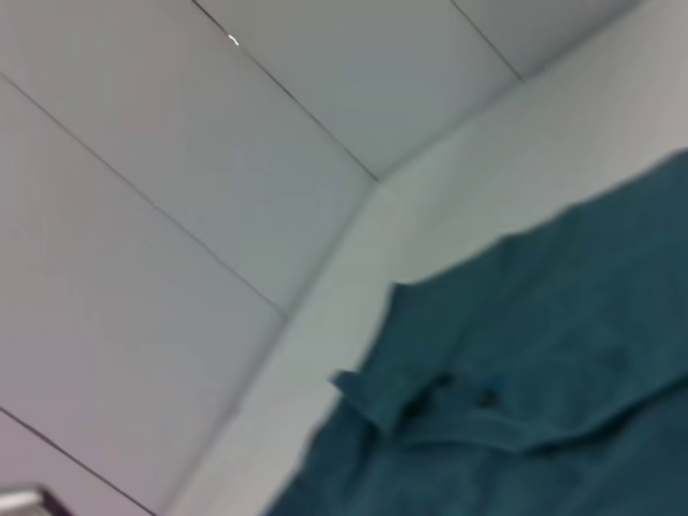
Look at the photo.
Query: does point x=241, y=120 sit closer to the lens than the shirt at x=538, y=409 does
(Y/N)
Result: N
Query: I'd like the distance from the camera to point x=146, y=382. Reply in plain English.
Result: Roughly 100.7 cm.
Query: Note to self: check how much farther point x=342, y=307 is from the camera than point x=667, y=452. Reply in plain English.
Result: Close to 65.7 cm.
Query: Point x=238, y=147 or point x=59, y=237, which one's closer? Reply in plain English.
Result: Point x=59, y=237 sits closer.
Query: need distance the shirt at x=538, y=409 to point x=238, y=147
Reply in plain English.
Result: About 90.8 cm, straight-line.
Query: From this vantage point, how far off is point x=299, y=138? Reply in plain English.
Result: About 132.7 cm.
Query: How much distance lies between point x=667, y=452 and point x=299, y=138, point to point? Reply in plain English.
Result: About 107.4 cm apart.
